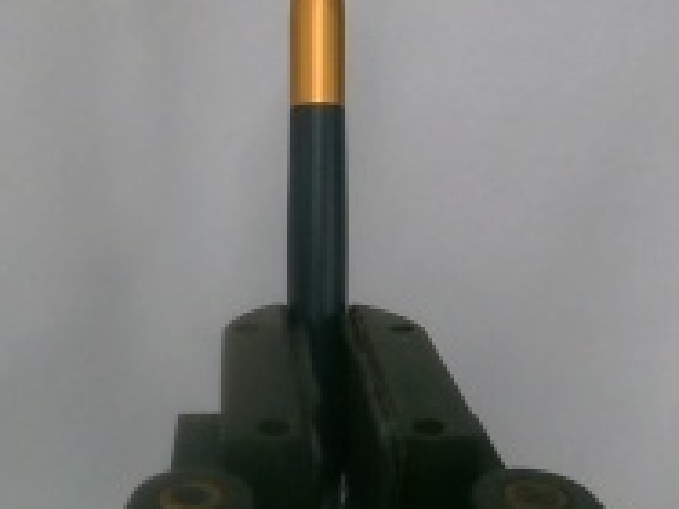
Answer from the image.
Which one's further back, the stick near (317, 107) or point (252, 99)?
Point (252, 99)
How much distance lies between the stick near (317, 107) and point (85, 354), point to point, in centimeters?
Around 6.6 centimeters
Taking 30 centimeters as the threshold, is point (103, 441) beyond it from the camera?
Nope
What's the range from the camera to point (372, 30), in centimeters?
Around 16.2 centimeters
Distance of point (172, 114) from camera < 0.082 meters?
Nope
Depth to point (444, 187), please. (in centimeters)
Around 15.8 centimeters
